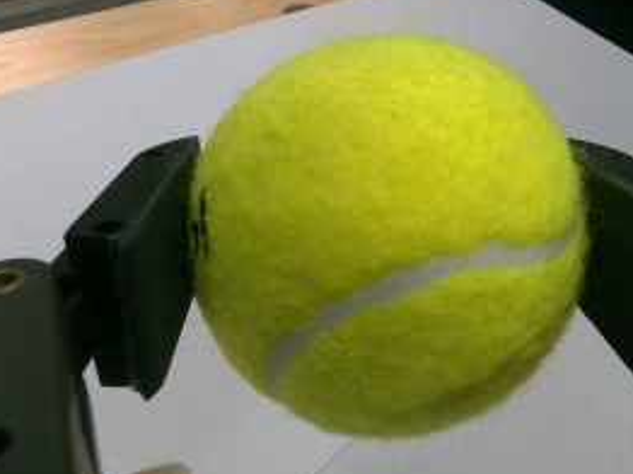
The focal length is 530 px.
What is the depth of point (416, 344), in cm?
6.1
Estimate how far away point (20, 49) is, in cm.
39.9
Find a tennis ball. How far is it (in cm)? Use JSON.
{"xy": [387, 209], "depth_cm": 5.8}
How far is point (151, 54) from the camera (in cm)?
39.1
